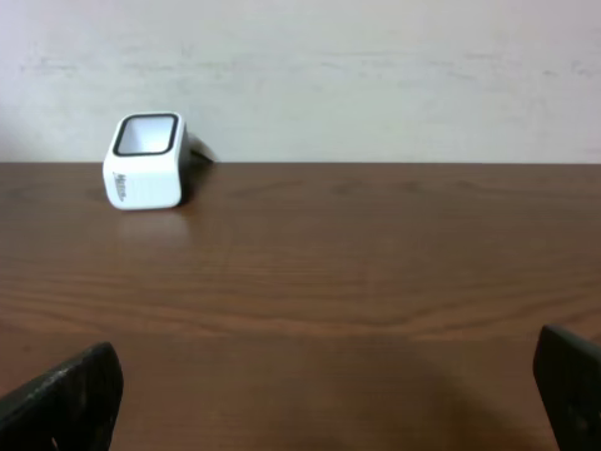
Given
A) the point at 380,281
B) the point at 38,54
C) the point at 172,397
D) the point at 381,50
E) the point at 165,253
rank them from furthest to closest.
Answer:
the point at 38,54 > the point at 381,50 > the point at 165,253 > the point at 380,281 > the point at 172,397

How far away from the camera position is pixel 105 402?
0.088 meters

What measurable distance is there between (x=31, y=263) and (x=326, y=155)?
0.389m

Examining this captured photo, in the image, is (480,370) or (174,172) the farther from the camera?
(174,172)

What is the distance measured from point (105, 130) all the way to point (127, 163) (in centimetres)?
17.9

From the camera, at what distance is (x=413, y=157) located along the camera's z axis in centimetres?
59.4

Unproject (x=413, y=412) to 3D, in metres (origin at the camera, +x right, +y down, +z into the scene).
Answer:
(0.073, 0.120, 0.258)

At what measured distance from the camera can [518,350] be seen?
0.966 ft

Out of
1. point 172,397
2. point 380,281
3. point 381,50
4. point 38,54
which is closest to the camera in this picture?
point 172,397

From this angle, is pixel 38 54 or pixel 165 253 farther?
pixel 38 54

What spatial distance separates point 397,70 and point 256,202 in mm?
256

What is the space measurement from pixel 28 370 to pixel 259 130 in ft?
1.330

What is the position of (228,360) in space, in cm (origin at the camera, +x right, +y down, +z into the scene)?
(-5.3, 10.0, 30.3)

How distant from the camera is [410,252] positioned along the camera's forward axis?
1.334 feet

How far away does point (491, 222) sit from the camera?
450mm

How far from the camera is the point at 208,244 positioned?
43.4 centimetres

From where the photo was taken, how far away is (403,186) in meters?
0.532

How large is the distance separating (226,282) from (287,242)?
8.4cm

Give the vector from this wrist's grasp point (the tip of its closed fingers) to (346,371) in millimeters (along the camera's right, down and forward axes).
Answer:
(29, 69, 193)

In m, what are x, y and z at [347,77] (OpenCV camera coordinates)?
(0.064, -0.200, 0.543)

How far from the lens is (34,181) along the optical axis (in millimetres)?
591

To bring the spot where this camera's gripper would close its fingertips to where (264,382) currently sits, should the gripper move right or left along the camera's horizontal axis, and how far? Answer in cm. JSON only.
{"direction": "left", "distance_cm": 2.8}

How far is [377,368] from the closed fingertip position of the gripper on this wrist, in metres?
0.212

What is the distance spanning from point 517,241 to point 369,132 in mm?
258

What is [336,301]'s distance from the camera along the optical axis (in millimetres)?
350

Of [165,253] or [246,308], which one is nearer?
[246,308]

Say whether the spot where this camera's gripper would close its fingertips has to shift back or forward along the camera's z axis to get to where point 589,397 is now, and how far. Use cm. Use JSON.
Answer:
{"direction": "back", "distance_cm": 2.1}
